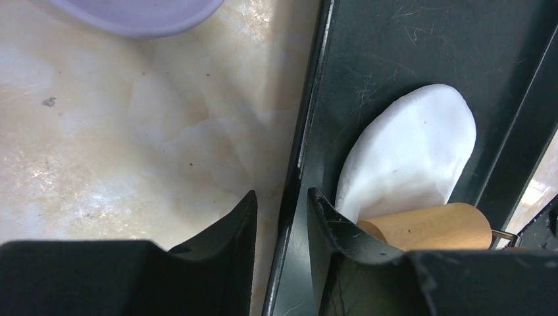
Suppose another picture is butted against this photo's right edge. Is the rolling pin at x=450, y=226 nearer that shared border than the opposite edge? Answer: Yes
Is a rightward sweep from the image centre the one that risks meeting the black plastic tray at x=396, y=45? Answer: Yes
